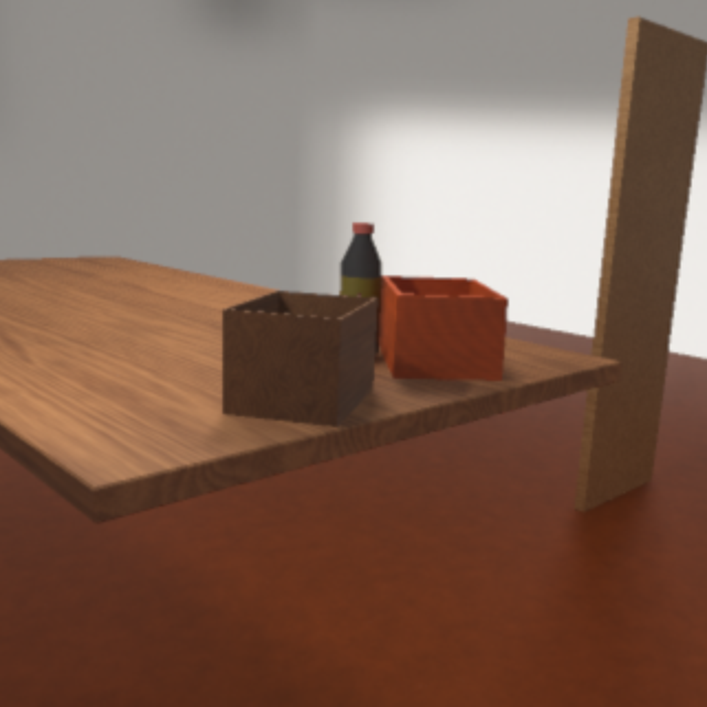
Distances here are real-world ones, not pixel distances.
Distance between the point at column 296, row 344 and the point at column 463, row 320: 27 centimeters
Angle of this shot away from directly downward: 78°
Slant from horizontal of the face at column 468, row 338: 90°
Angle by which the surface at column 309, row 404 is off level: 90°
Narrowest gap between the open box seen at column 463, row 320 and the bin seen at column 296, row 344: 6 centimeters
